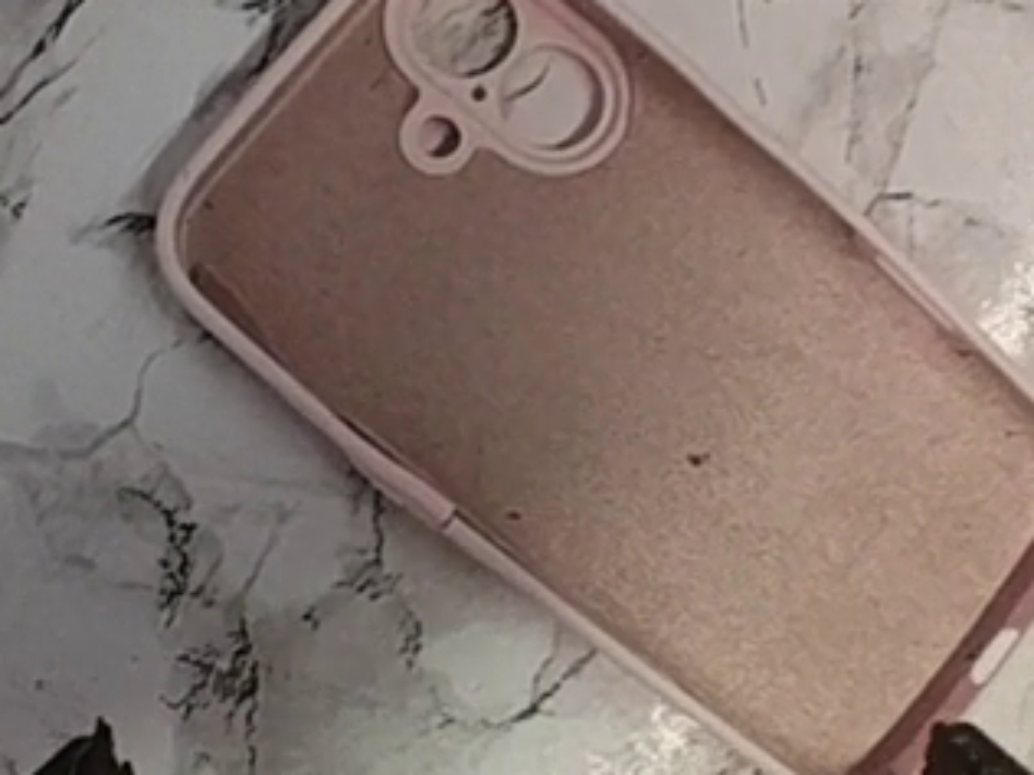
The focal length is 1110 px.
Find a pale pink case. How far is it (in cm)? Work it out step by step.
Pixel: (567, 305)
Edges: (474, 555), (804, 170)
Span in the image = sqrt((804 - 474)**2 + (555 - 170)**2) = 507 px
True span ~ 8.1 cm
Depth = focal length * true span / span in the image = 1110 * 8.1 / 507 = 17.7 cm
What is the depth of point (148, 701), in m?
0.155
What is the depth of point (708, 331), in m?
0.172
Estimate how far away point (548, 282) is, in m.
0.169
